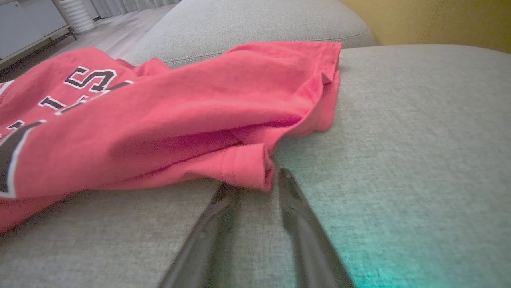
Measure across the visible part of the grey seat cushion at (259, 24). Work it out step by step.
Real span ≈ 49.0 cm
Opposite edges: (142, 38), (355, 14)
Apparent span = sqrt((355 - 142)^2 + (38 - 14)^2) = 214 px
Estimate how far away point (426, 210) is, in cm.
8.6
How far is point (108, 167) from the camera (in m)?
0.08
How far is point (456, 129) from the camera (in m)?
0.12
